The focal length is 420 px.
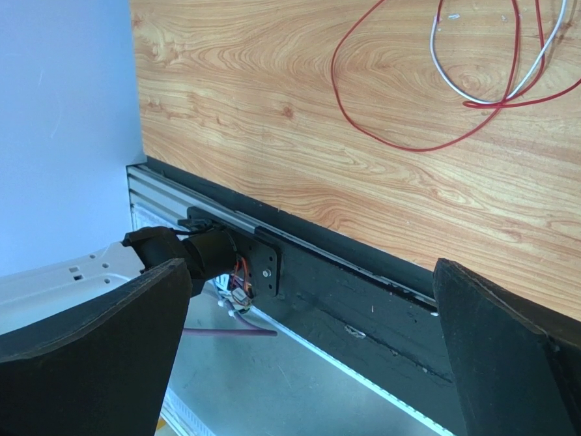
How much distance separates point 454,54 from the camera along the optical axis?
0.317 meters

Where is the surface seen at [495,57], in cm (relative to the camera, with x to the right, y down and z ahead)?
(14.9, -11.7, 29.5)

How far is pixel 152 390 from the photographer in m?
0.117

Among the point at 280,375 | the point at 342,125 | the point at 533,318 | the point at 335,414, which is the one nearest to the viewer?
the point at 533,318

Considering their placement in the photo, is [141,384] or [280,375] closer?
[141,384]

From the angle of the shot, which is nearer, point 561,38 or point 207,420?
point 561,38

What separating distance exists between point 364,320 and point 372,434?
0.490ft

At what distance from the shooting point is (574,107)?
0.881ft

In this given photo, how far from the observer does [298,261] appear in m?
0.506

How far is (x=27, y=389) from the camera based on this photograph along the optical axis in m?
0.068

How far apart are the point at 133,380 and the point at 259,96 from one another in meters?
0.422

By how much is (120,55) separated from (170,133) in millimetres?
183

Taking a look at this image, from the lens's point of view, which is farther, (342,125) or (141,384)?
(342,125)

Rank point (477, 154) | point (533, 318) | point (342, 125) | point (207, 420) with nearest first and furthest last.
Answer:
point (533, 318) → point (477, 154) → point (342, 125) → point (207, 420)

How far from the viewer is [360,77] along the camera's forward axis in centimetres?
38.3

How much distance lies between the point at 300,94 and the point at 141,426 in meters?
0.382

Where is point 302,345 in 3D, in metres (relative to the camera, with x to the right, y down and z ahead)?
(0.016, 0.164, 0.540)

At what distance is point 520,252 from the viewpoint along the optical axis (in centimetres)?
31.8

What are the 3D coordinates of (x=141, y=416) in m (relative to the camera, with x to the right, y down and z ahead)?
(-0.039, 0.052, 0.111)

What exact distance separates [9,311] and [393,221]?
0.350 meters

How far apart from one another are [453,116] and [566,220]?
114mm

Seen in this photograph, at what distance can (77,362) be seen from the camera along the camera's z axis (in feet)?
0.268

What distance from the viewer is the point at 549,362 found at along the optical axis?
2.86 inches
